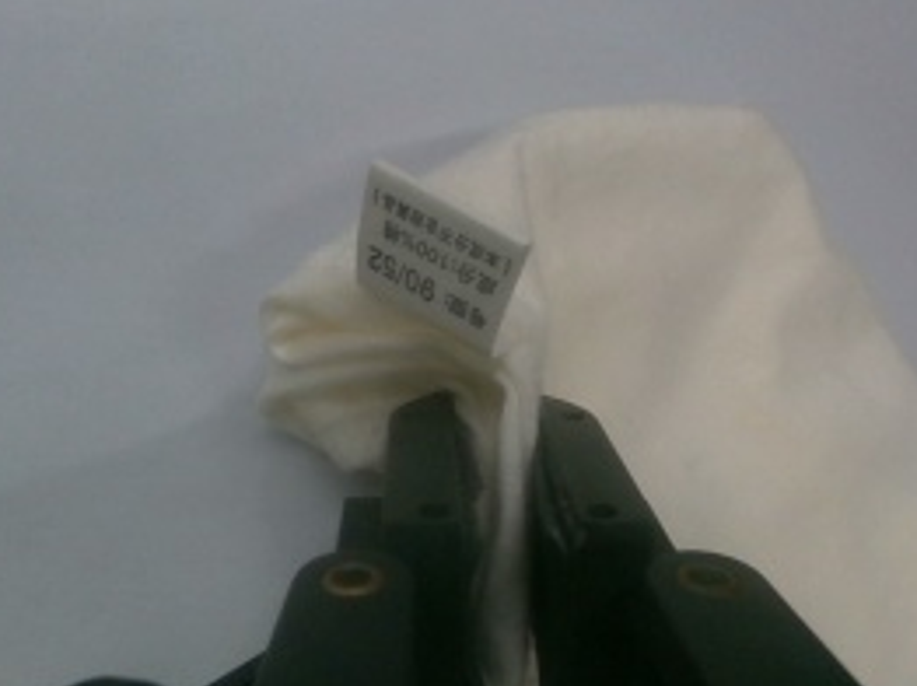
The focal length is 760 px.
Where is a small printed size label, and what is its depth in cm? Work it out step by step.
Location: (435, 260)
Edges: (360, 219), (509, 296)
Apparent size = sqrt((509 - 360)**2 + (296 - 219)**2) = 168 px
Physical size ~ 1.9 cm
Distance = focal length * physical size / apparent size = 760 * 1.9 / 168 = 8.6 cm
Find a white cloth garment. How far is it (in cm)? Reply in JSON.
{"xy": [694, 323], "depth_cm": 11.9}
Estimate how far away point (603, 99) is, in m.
0.166
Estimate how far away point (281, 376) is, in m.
0.096
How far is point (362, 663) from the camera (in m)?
0.060
